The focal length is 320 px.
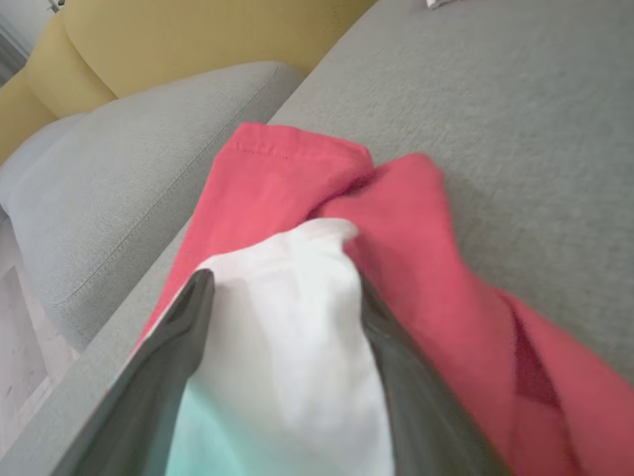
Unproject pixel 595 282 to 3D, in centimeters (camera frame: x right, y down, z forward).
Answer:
(8.3, 1.3, 10.4)

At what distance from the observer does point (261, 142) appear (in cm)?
16.9

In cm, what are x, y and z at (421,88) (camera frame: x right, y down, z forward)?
(6.4, -9.2, 21.0)

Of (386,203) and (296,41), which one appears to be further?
(296,41)

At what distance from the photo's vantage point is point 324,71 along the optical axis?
0.333m

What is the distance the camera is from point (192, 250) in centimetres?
15.7

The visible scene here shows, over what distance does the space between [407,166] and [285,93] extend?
44.0 centimetres

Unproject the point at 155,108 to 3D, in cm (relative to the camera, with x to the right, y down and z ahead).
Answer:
(-31.5, -25.4, 60.3)

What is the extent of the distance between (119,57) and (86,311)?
3.037 feet

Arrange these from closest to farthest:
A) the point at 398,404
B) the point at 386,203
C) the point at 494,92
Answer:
the point at 398,404
the point at 386,203
the point at 494,92

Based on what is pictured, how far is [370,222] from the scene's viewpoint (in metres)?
0.120

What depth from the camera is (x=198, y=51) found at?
705mm

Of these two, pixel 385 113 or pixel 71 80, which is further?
pixel 71 80

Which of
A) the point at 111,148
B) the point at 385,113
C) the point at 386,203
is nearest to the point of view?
the point at 386,203

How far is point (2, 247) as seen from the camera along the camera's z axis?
188.2 centimetres

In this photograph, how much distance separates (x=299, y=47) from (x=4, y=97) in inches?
91.03

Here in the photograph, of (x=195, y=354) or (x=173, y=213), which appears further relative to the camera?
(x=173, y=213)

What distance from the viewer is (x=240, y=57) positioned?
2.130ft

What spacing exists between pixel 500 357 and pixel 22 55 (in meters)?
3.623

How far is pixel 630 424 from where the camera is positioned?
0.070m

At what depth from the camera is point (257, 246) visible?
4.02 inches

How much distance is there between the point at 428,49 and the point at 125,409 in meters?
0.275

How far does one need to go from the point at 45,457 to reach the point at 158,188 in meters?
0.335
